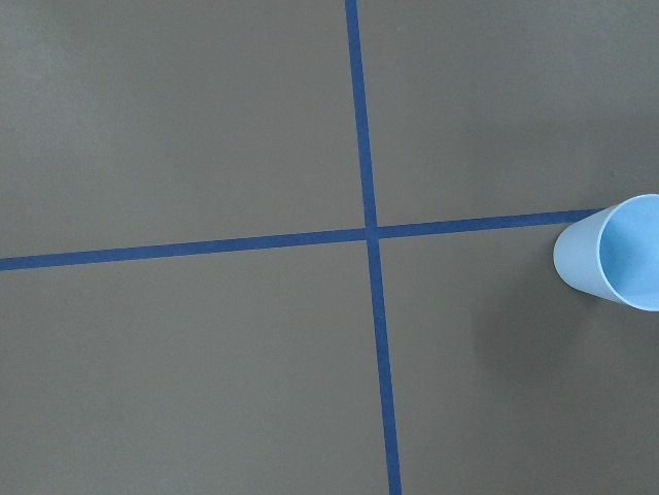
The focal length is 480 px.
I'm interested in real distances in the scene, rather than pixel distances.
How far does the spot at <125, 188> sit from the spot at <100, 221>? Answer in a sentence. The segment joining the spot at <100, 221> and the spot at <125, 188> has a length of 3.4 centimetres.
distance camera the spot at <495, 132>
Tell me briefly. The spot at <495, 132> sits 40.2 centimetres from the camera.
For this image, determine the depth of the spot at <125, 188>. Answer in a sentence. The estimated depth of the spot at <125, 188> from the camera is 39.8 centimetres.
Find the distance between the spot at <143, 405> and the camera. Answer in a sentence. The spot at <143, 405> has a depth from the camera of 39.1 centimetres.
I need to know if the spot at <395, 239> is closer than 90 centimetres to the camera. yes
